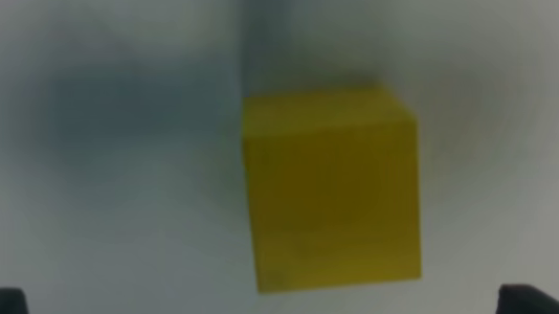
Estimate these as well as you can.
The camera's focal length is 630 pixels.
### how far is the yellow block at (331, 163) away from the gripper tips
1.5 in

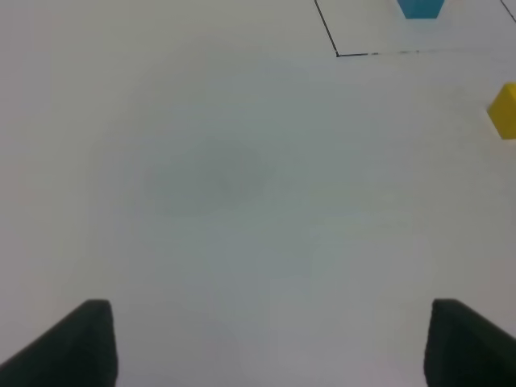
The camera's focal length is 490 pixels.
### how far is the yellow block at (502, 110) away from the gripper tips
16.9 in

